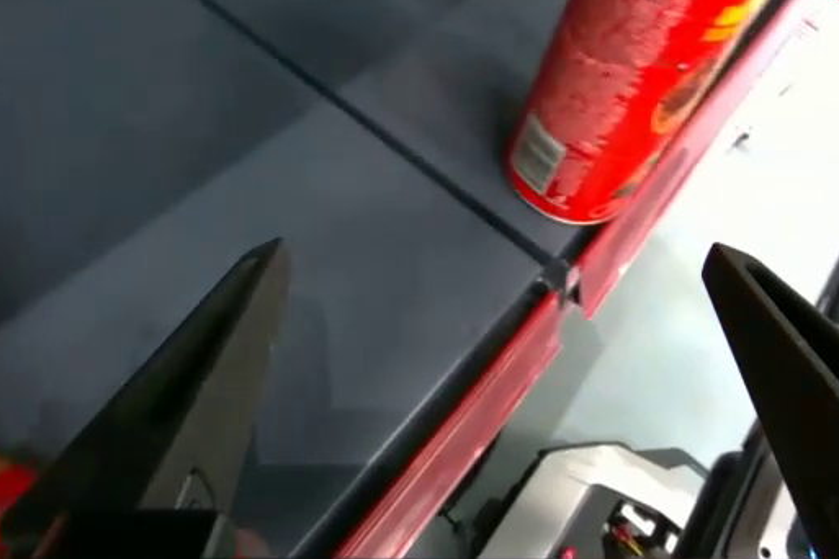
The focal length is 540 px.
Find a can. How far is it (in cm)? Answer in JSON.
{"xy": [648, 31], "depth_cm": 17.2}
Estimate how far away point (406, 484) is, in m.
0.194
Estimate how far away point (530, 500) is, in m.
0.890
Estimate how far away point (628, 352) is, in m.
1.307
